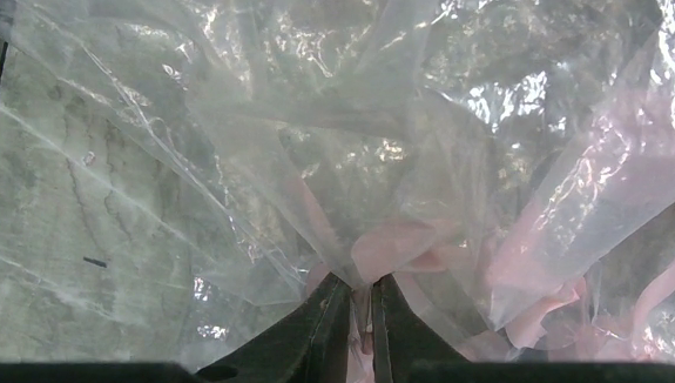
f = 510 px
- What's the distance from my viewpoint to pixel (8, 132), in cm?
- Measured from the camera, pixel (8, 132) is 15.0cm away.
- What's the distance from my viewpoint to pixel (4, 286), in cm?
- Measured from the camera, pixel (4, 286) is 15.7cm away.
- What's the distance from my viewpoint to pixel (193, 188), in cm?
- Measured from the camera, pixel (193, 188) is 15.8cm away.
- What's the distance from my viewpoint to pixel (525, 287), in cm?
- Measured from the camera, pixel (525, 287) is 10.0cm away.
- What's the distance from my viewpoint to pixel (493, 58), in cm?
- Measured from the camera, pixel (493, 58) is 15.6cm away.
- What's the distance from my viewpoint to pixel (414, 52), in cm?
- Measured from the camera, pixel (414, 52) is 15.5cm away.
